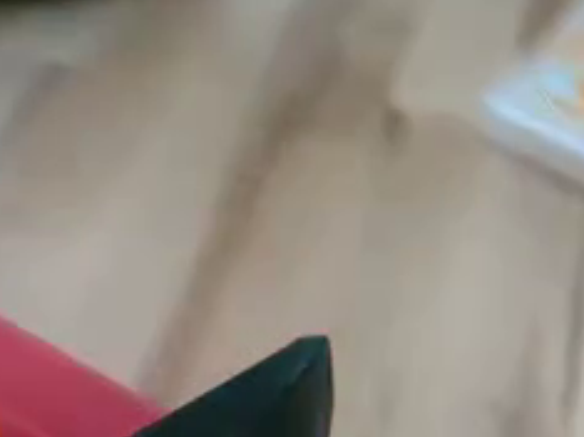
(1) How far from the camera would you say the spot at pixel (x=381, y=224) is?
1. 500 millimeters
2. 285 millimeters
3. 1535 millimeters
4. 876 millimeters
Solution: 2.
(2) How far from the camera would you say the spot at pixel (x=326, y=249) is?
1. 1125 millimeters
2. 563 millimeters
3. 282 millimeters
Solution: 3.
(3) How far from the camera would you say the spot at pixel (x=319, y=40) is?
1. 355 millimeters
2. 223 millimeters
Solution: 1.
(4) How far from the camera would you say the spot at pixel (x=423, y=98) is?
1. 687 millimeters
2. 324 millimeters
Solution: 2.
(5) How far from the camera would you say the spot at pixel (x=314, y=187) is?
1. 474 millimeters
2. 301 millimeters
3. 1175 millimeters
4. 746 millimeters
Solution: 2.
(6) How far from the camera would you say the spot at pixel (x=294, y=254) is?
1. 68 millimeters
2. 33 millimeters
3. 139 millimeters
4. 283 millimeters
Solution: 4.
